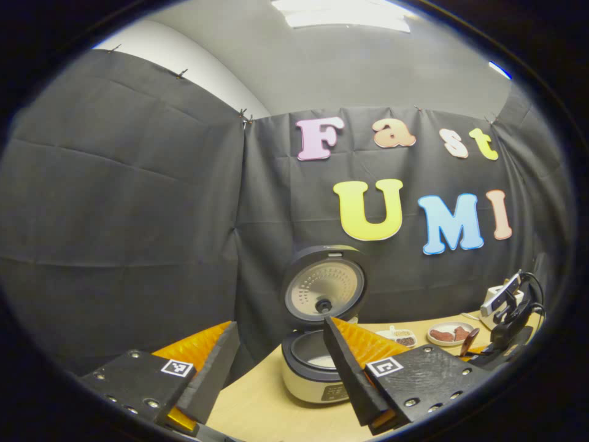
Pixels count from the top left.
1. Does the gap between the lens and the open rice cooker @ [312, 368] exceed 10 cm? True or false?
true
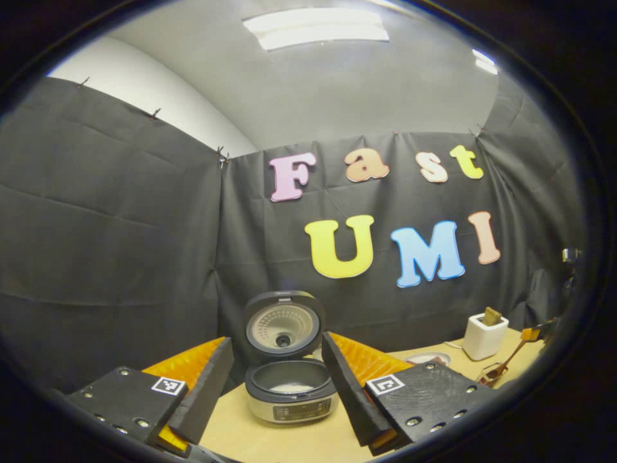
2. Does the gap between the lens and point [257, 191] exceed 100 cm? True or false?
true
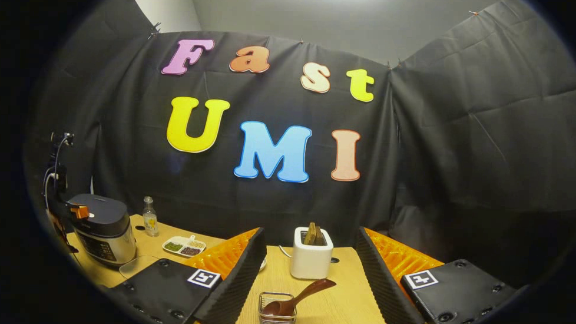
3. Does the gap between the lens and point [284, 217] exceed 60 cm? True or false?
true
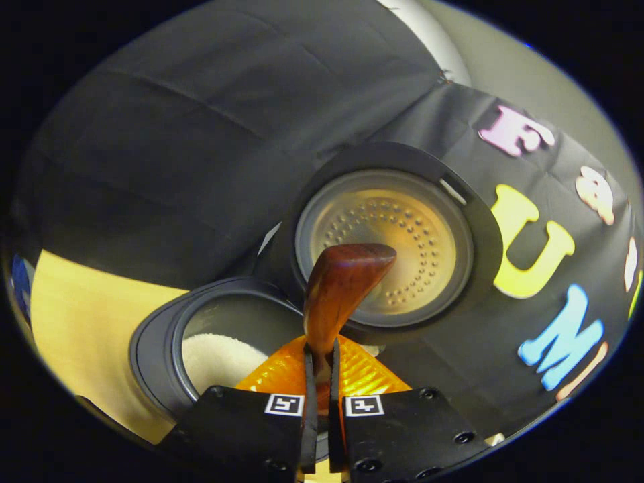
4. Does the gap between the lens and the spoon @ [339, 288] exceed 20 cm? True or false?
false
